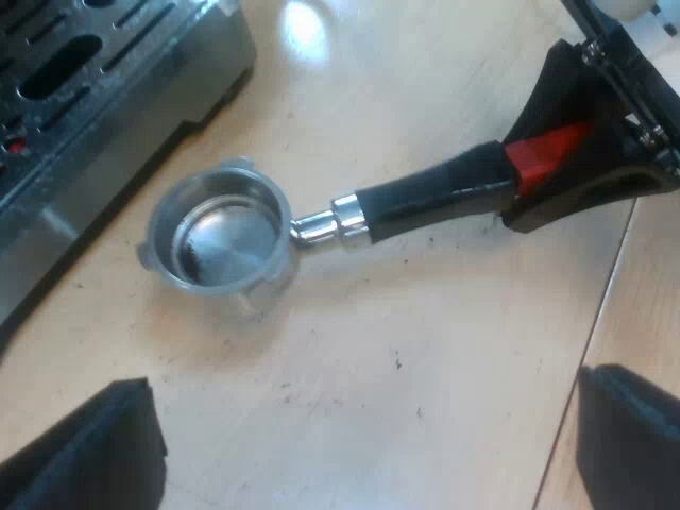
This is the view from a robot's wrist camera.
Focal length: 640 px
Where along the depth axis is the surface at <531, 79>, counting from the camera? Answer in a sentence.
It's about 0.439m away.

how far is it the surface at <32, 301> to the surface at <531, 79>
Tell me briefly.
Looks like 0.337m.

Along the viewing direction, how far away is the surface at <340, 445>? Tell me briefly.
Approximately 0.292m.

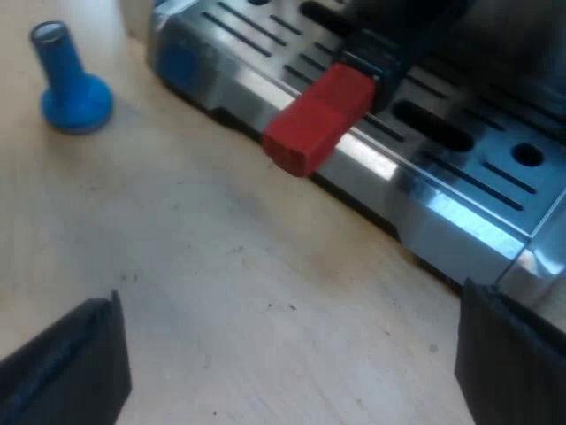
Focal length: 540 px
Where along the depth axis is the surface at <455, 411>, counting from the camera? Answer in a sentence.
It's about 0.291m away.

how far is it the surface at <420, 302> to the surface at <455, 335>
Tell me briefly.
Looks like 0.027m.

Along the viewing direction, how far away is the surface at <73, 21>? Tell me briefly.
Approximately 0.465m.

